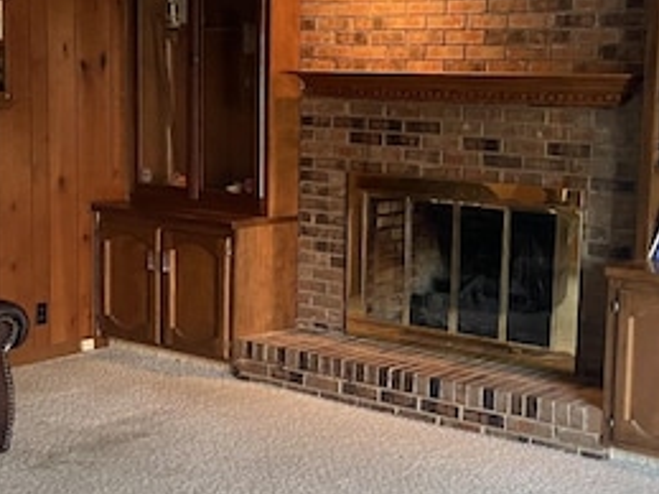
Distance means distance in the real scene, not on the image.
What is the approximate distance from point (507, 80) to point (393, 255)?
112 cm

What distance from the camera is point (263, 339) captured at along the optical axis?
19.1ft

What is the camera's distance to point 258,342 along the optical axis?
5.78 metres

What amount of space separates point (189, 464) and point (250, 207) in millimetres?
1835

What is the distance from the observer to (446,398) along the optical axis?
5.05 m

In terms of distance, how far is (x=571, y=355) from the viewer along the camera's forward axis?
17.0ft

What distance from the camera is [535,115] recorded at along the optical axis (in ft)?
17.2

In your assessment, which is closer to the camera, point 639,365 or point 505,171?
point 639,365

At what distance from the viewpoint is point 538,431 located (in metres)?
4.81

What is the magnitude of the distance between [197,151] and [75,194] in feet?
2.21

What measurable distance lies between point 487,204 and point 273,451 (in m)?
1.54

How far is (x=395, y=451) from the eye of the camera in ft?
15.4

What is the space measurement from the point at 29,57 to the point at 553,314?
281 cm

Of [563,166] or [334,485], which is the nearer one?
[334,485]

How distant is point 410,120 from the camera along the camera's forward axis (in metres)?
5.68

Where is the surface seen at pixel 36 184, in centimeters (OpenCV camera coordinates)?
(-144, -31, 608)

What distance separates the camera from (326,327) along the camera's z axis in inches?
239

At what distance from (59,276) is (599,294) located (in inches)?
109

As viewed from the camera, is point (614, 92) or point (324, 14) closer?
point (614, 92)

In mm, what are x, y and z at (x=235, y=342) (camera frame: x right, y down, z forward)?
(-451, 461, 5888)

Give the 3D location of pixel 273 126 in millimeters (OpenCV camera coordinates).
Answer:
(-270, -589, 5954)
